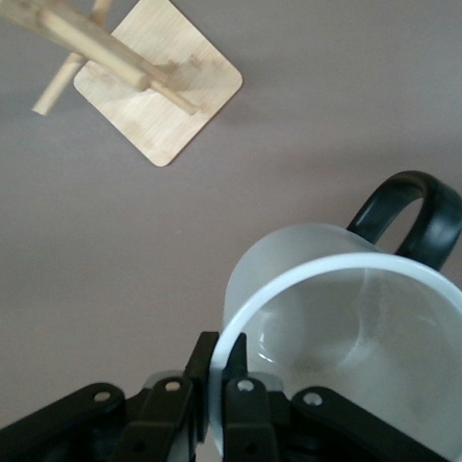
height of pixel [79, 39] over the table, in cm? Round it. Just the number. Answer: 32
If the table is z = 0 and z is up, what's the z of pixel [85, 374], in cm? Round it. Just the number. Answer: 0
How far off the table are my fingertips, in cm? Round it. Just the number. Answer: 39
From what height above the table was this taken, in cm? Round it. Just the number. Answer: 54
